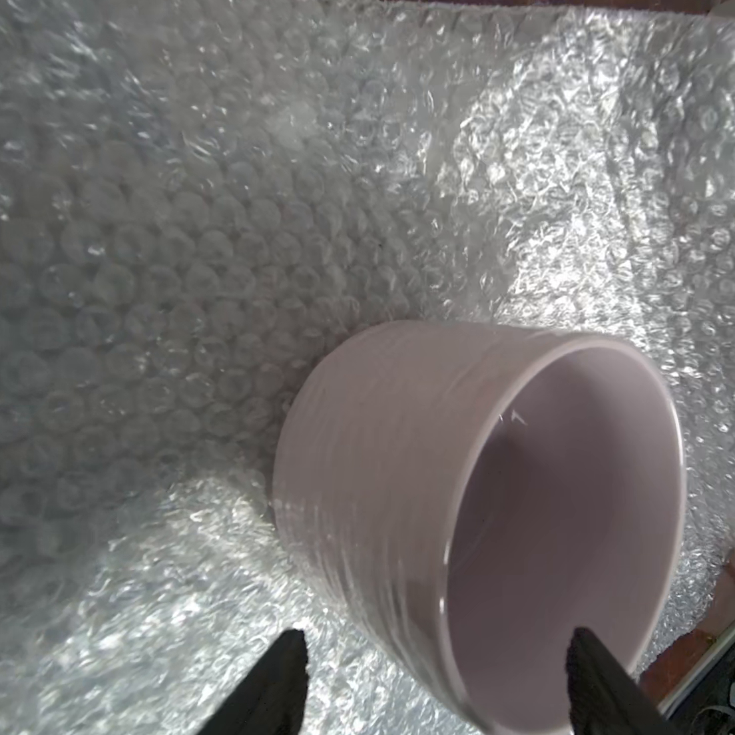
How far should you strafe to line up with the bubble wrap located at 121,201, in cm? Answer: 8.4 centimetres left.
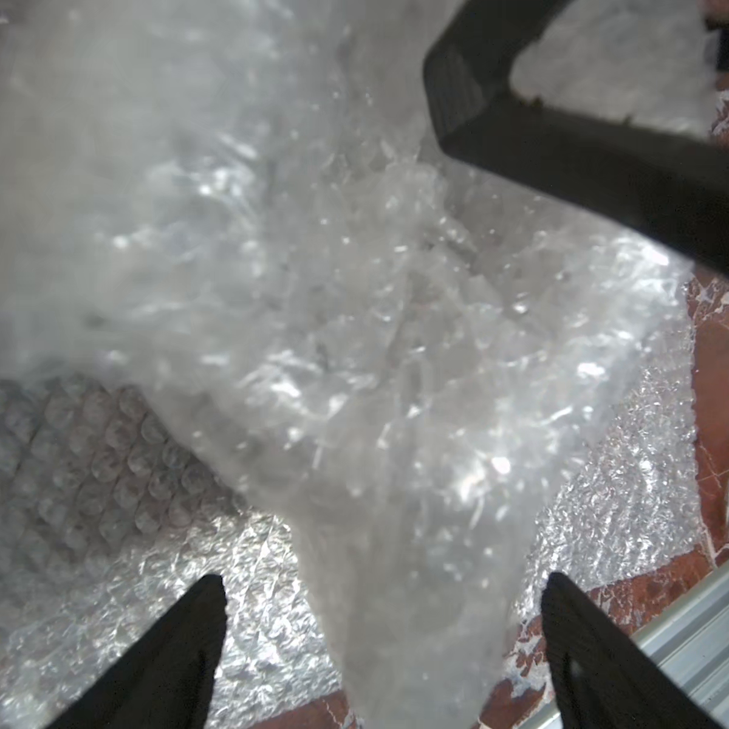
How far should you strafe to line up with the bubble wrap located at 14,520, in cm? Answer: 11.4 centimetres left.
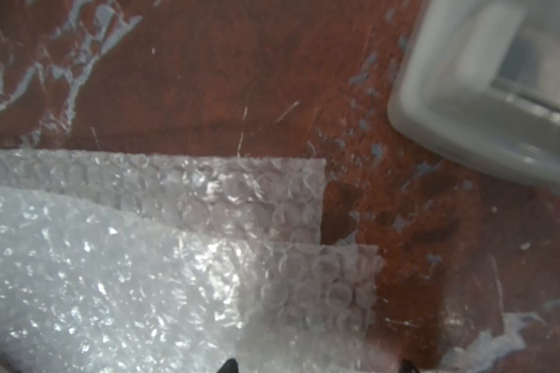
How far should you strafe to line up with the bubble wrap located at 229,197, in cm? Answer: 3.3 centimetres left.
